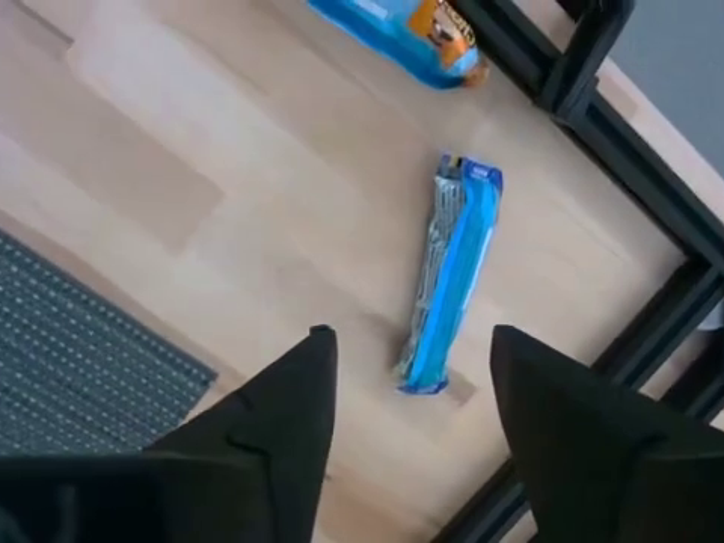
1. Is the surface at [202, 33] out past 320 mm from the camera?
no
2. For this image, determine the depth of the surface at [61, 326]. [millimetres] Use a full sentence.
The camera depth at the surface at [61, 326] is 262 mm.
3. Compute the depth of the surface at [106, 148] in camera coordinates. [millimetres] Use a full sentence.
The z-distance from the camera to the surface at [106, 148] is 244 mm.
